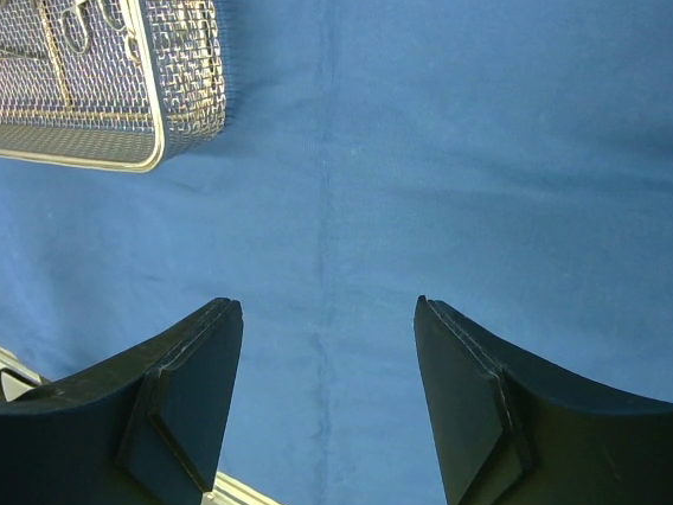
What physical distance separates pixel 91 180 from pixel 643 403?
16.35 inches

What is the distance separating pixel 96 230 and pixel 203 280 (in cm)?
12.6

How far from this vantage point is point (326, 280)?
1.017 feet

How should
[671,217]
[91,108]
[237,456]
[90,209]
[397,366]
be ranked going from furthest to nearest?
[237,456]
[90,209]
[91,108]
[397,366]
[671,217]

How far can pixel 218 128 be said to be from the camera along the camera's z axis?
0.286 meters

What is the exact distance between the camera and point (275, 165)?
29.2cm

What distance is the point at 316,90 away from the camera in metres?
0.258

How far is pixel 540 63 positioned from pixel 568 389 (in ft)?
0.565

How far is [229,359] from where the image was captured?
0.139 meters

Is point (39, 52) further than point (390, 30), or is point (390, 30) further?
point (39, 52)

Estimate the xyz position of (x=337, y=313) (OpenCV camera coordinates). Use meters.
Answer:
(0.000, 0.041, 0.317)

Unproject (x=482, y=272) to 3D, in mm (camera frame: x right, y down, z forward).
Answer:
(79, 11, 255)

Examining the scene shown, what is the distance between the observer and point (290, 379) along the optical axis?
1.213 feet

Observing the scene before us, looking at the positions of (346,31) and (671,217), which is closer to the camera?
(671,217)

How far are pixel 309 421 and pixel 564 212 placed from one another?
0.844 feet

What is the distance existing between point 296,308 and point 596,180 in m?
0.204

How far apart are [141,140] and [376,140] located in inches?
6.50

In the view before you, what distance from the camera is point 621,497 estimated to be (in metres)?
0.054

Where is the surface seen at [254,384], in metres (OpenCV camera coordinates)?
(-0.070, 0.112, 0.395)

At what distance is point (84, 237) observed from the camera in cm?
42.8

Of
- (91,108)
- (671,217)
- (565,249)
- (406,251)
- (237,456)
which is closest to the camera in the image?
(671,217)

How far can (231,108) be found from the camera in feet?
0.951

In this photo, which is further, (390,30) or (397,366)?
(397,366)
